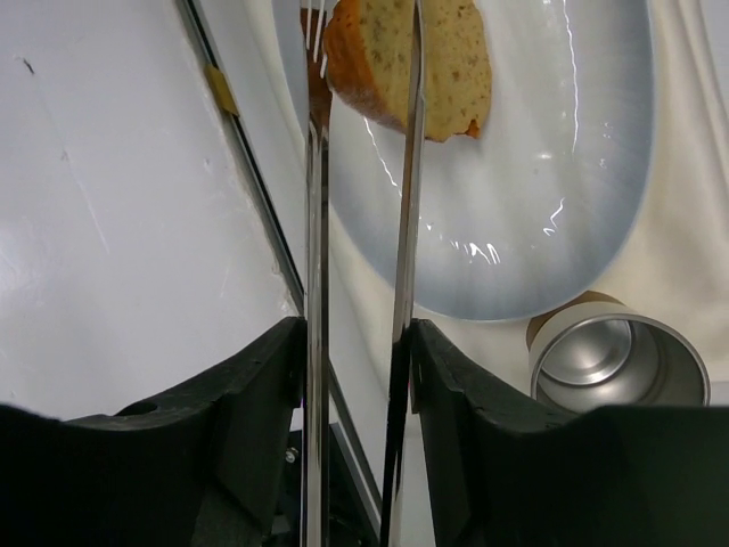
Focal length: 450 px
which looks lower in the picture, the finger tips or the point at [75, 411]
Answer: the point at [75, 411]
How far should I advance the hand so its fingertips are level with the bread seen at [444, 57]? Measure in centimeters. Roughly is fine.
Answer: 15 centimeters
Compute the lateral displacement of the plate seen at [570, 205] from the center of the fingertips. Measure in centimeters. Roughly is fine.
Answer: 12 centimeters to the right
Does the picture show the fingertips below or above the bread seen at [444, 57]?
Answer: below
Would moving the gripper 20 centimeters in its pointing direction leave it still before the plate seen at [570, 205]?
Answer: nope
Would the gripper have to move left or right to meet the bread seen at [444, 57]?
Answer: right
